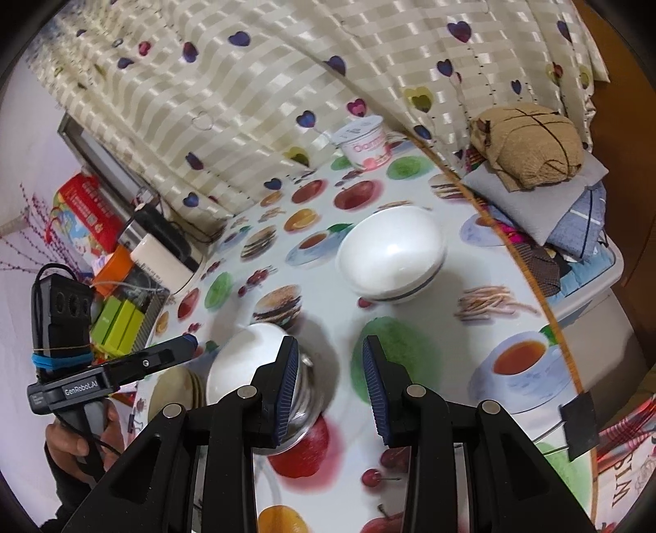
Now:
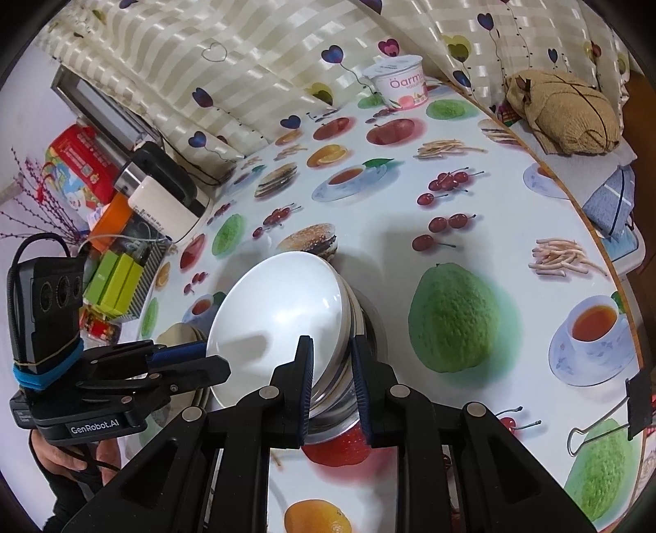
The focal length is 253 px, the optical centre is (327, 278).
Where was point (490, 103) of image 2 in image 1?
[457, 149]
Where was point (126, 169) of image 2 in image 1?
[129, 226]
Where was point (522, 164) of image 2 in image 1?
[462, 218]
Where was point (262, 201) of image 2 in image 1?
[247, 261]
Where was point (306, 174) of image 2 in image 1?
[282, 238]
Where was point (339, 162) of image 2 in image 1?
[309, 227]
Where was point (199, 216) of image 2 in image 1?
[194, 271]
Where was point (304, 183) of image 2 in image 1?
[280, 246]
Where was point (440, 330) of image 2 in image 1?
hidden
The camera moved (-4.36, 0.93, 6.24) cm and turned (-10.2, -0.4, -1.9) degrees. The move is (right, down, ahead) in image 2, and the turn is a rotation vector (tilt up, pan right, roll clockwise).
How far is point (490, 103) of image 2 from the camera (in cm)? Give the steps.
In image 1: (457, 149)
Lens distortion: too large to triangulate
Estimated depth: about 43.0 cm
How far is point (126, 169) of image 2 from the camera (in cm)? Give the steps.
In image 1: (129, 226)
Lens distortion: too large to triangulate
Estimated depth: about 36.1 cm
